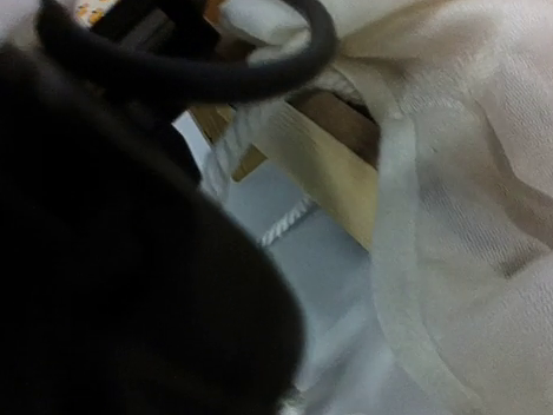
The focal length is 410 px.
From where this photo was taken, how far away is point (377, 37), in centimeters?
Maybe 8.0 cm.
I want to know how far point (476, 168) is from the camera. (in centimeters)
Looks like 7.0 cm.
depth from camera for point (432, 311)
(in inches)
That's 2.5 in.
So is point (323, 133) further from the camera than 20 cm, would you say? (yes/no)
No
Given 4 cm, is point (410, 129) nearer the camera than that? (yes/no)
No
